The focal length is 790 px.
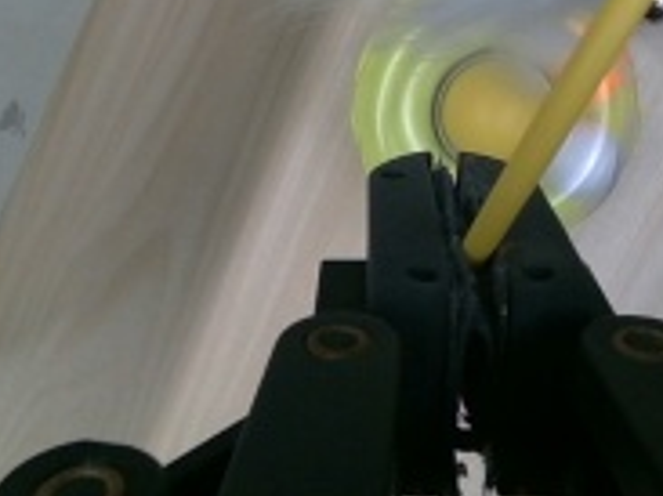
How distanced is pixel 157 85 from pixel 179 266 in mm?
70

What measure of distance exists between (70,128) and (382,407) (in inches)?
10.39

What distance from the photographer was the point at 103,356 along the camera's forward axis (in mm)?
322

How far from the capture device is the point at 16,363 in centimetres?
32.7

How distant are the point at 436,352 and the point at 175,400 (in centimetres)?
25.1

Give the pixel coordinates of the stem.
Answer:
[588,48]

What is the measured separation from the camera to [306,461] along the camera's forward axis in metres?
0.06

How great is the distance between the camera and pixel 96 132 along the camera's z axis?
0.989ft

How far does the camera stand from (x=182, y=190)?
0.30m

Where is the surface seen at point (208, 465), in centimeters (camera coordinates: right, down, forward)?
(-1.1, 1.9, 7.2)

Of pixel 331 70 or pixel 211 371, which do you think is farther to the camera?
pixel 211 371

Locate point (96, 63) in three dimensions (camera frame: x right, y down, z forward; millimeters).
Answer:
(-88, -70, 295)

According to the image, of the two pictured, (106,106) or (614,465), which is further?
(106,106)

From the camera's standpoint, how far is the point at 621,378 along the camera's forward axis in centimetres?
6.8

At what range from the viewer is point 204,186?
30.1cm

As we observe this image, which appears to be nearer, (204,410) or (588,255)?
(588,255)

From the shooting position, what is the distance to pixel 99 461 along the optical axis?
0.207 feet

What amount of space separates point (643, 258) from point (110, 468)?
0.858 ft
